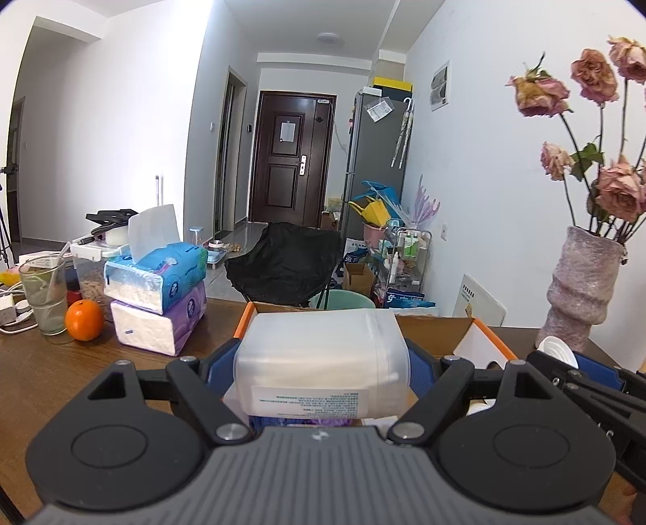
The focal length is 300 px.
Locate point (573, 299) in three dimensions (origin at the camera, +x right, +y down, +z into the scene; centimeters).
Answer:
(42.5, 5.1, 37.6)

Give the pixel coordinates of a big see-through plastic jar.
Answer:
(323, 355)

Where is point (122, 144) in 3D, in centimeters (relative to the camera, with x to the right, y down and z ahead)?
(-189.0, -118.4, 223.5)

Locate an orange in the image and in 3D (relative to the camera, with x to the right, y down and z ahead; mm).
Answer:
(84,320), at (-331, 71, 322)

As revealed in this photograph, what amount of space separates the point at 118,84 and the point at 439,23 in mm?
2975

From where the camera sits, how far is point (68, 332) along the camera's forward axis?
1.106ft

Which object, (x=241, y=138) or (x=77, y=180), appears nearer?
(x=77, y=180)

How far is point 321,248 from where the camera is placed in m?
1.64

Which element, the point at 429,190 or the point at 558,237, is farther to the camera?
the point at 429,190

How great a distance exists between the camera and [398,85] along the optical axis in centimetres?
259.9

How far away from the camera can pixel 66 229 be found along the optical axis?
2511 millimetres

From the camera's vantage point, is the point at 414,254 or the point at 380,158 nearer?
the point at 414,254

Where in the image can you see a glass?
[42, 295]

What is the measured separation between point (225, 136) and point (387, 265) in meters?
2.64

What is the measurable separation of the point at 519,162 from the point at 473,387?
1.25 m

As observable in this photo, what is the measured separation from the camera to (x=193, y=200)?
267.2 centimetres

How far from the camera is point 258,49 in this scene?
349.2cm

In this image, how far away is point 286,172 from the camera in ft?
14.62

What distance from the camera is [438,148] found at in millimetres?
1924

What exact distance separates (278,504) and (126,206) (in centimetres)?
311.2
